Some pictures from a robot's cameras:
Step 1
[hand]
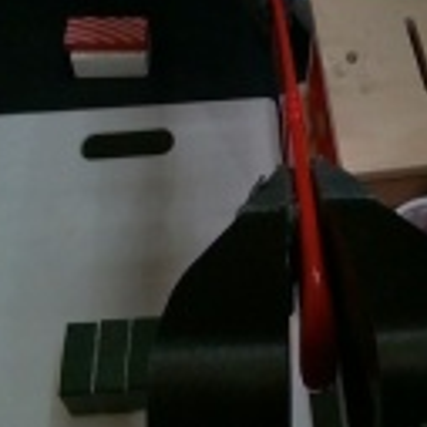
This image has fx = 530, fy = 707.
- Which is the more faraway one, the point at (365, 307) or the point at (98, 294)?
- the point at (98, 294)
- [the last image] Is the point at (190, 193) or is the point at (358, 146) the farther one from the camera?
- the point at (190, 193)
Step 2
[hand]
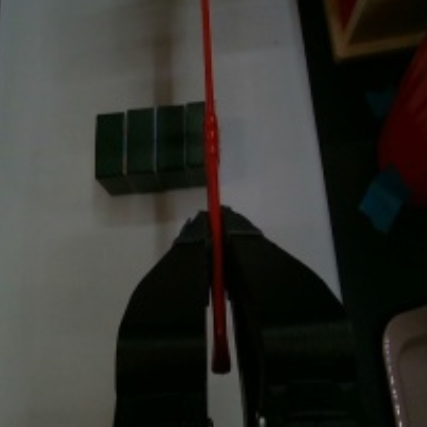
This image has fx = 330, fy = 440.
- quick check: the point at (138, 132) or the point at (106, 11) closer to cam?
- the point at (138, 132)
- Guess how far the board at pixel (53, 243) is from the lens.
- approximately 24.4 cm
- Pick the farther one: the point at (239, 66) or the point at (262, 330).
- the point at (239, 66)
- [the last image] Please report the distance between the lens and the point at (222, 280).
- approximately 11.2 cm
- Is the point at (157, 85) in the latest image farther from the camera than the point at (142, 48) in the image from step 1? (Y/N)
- N
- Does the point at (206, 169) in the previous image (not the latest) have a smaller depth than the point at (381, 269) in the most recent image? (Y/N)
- N
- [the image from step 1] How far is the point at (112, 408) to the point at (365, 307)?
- approximately 32.5 cm
